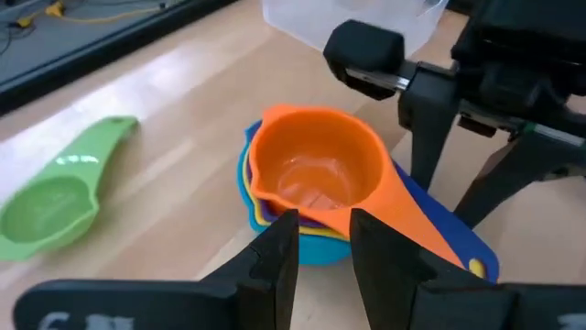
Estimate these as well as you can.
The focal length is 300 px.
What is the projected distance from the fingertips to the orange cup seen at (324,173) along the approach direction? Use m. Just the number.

0.077

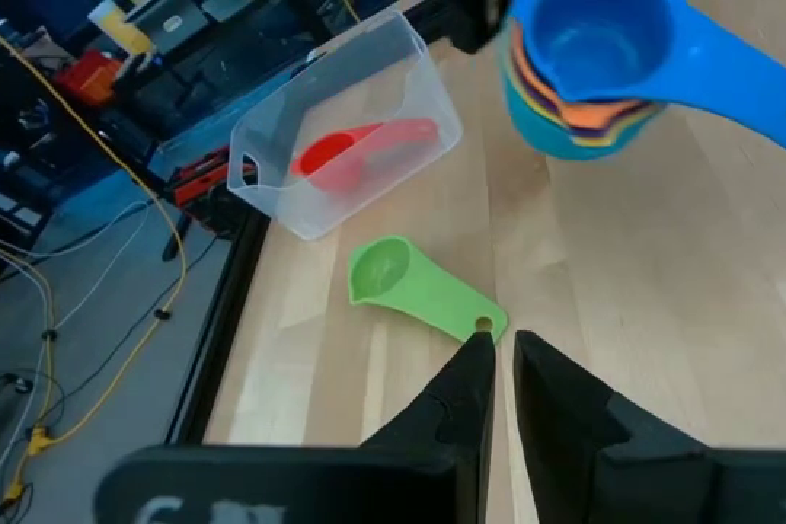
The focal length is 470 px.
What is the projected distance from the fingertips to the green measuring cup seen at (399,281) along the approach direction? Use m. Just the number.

0.183

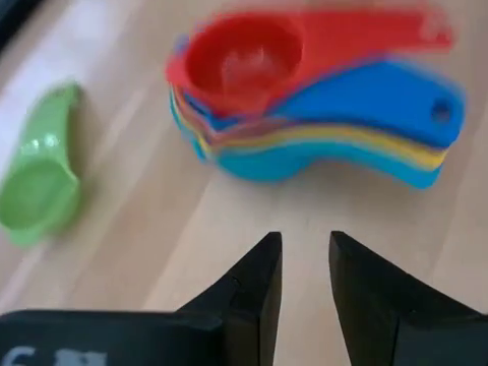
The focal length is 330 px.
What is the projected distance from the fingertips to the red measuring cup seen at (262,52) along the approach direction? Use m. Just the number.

0.099

